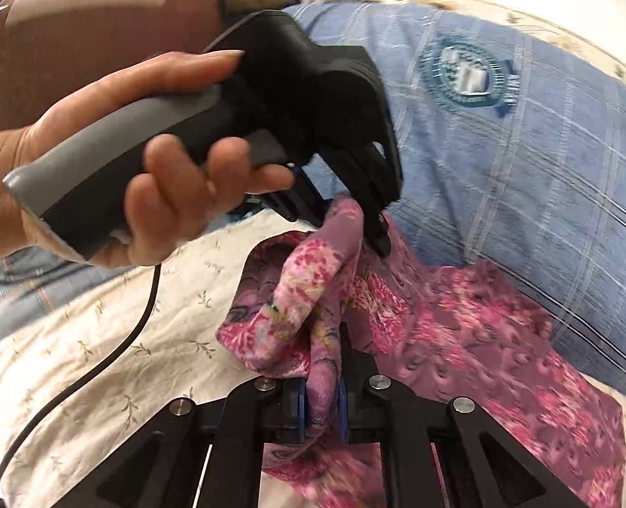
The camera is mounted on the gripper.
How far does the spot at (551, 290) sit from the round crest located at (464, 70), in cm? Round it. Number only. Answer: 30
Distance of the round crest located at (464, 70) from the lens, in cm? Round it. Number only. Answer: 27
Give the depth of the spot at (442, 269) relative to the camera. Answer in cm. Round it. Number only. Answer: 31
